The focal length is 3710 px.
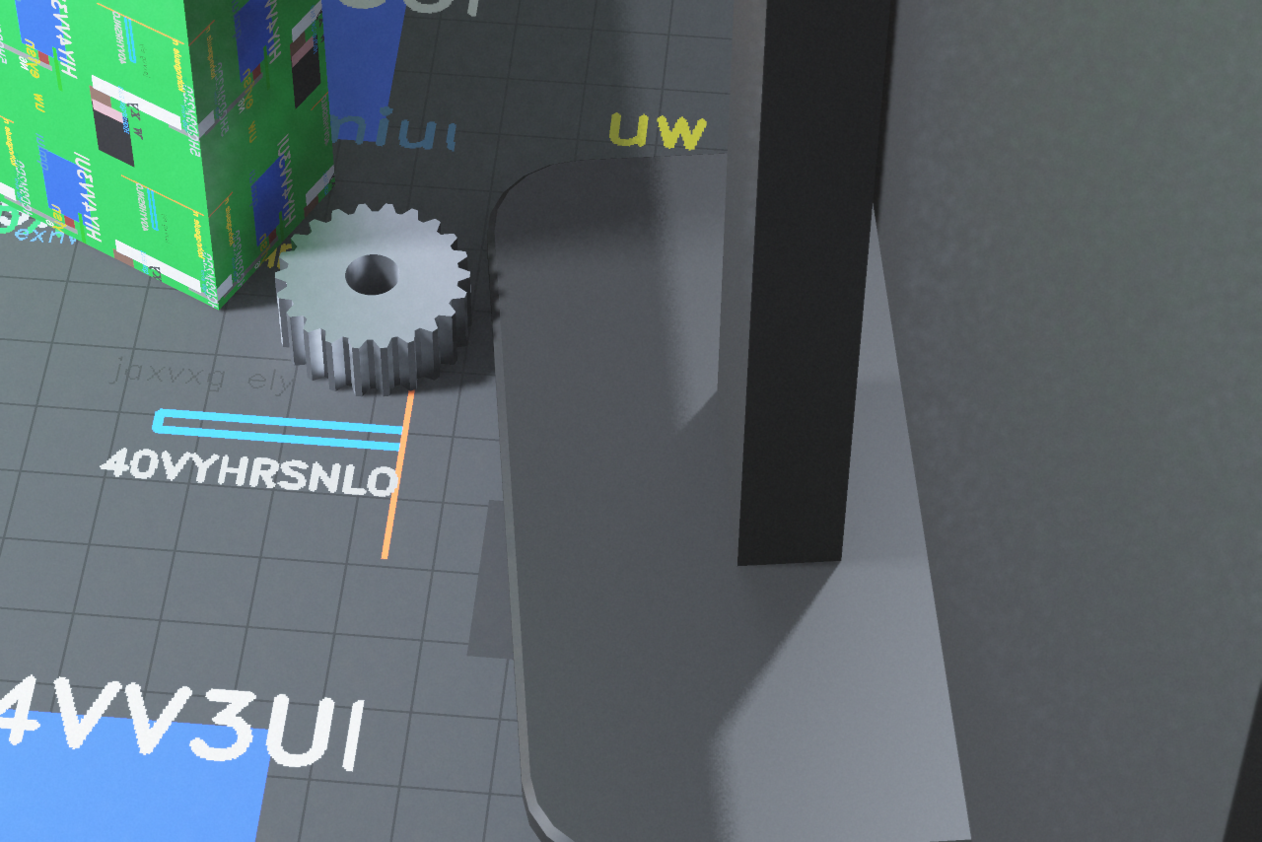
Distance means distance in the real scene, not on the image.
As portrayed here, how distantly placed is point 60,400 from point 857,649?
213 millimetres

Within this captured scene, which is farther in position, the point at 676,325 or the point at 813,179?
the point at 676,325

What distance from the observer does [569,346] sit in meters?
0.93

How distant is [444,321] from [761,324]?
0.13 m

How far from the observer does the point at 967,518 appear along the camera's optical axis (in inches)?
26.82

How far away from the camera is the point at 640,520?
0.89 metres

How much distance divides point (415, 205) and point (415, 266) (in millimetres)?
43

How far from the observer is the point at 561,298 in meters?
0.94

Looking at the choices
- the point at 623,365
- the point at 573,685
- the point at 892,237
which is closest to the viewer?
the point at 892,237

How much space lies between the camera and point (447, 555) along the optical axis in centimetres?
89.8

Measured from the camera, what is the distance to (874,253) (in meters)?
0.95

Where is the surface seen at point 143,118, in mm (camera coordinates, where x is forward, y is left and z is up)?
(905, 119, 74)

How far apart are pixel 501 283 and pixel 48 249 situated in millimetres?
120

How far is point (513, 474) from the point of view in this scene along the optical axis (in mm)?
901

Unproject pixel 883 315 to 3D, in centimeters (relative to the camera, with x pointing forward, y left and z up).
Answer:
(93.5, -6.4, 2.6)

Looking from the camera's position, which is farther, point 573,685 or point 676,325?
point 676,325

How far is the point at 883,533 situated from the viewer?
89.1 cm

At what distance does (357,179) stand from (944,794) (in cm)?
24.6

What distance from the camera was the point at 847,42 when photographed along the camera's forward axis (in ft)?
2.46

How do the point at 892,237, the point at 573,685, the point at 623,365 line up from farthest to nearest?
1. the point at 623,365
2. the point at 573,685
3. the point at 892,237

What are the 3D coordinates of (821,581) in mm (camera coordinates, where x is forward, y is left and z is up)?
(881, -45, -38)

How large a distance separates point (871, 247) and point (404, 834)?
20.7 centimetres
